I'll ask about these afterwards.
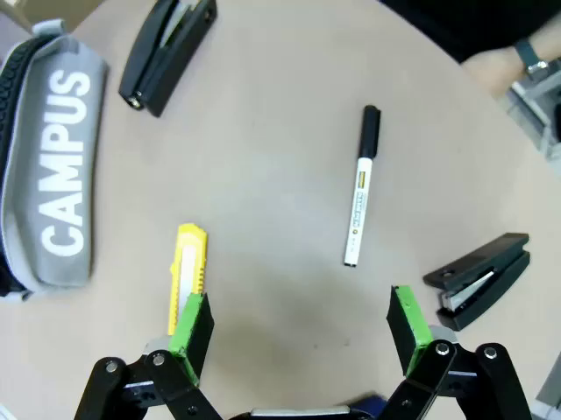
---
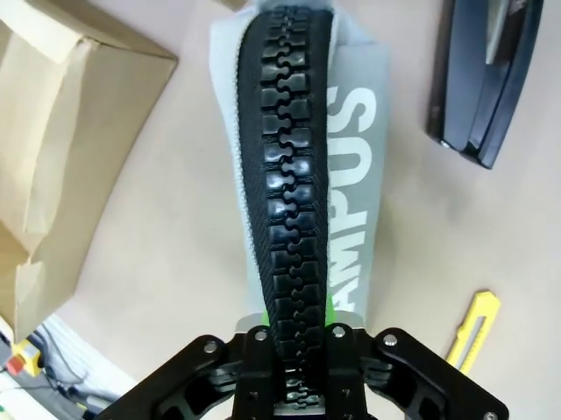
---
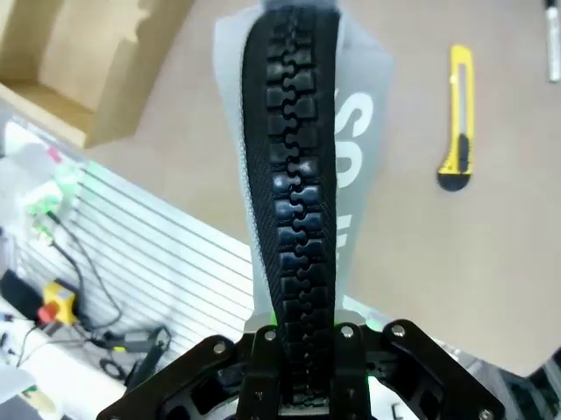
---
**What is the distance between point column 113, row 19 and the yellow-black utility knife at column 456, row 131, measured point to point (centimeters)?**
39.2 cm

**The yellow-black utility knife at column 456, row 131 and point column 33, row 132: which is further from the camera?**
Point column 33, row 132

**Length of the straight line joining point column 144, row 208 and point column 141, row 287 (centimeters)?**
17.1 cm

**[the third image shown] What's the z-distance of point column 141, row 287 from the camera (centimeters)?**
58.1 cm

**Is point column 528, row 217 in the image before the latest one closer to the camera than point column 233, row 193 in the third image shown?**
Yes

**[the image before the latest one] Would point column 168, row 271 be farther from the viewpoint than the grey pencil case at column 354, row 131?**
Yes

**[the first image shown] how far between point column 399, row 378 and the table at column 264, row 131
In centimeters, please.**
24.5 cm

